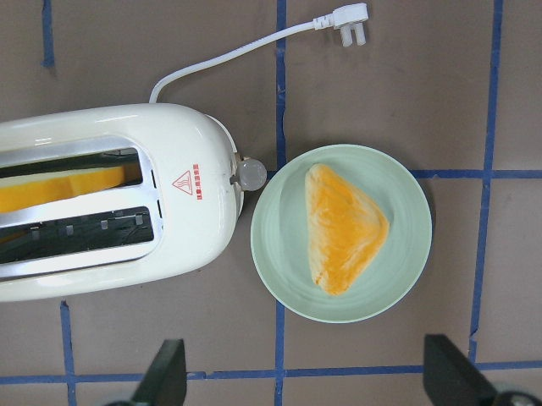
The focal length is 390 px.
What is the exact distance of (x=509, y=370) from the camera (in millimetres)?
483

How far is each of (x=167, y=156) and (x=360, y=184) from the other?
0.768ft

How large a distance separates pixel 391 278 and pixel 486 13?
0.31m

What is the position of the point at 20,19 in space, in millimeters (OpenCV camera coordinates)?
(-258, -188, 399)

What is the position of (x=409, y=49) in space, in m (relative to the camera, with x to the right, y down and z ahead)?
(0.147, -0.165, 0.423)

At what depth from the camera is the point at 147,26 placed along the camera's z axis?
1.334 ft

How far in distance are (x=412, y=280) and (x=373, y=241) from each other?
7.5 cm

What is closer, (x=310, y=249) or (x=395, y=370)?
(x=310, y=249)

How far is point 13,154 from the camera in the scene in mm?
267

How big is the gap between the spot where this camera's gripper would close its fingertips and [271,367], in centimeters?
33.6

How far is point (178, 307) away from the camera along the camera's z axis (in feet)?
1.48

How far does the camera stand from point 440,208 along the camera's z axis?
0.45 metres

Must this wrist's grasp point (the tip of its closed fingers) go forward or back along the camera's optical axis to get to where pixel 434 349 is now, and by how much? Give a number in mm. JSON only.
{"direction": "back", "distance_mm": 24}

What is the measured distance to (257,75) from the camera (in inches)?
16.49

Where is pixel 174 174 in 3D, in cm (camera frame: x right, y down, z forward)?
(-6.8, -2.0, 27.3)

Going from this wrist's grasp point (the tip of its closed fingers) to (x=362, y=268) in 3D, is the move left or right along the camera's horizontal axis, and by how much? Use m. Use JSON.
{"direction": "right", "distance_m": 0.085}

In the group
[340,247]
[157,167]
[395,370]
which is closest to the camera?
[157,167]

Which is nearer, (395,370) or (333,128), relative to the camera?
(333,128)

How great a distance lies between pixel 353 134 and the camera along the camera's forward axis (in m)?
0.43

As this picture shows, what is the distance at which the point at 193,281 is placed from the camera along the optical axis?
44.7cm

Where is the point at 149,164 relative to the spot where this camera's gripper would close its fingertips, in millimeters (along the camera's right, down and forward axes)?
(-98, -85, 115)

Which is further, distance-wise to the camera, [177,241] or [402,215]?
[402,215]

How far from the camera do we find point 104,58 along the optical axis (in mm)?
409

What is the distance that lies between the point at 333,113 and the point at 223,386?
0.34m

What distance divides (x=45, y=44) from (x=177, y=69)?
137mm

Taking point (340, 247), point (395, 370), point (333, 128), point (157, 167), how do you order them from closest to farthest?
point (157, 167) < point (340, 247) < point (333, 128) < point (395, 370)

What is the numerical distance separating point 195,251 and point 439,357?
0.19 metres
